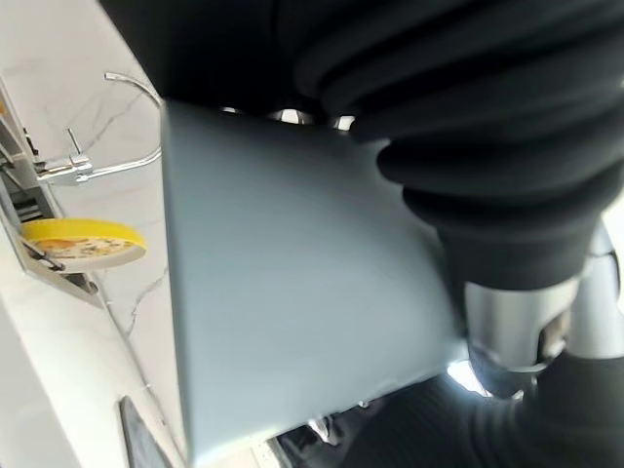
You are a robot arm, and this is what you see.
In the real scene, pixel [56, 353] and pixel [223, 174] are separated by 32.7 centimetres, point to point.
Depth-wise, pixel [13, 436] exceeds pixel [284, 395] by 13.6 centimetres.
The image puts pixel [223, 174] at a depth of 7.3 centimetres.
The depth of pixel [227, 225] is 7.0 centimetres.
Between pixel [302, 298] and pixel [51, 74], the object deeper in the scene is pixel [51, 74].
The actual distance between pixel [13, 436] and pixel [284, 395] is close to 26.3 centimetres.
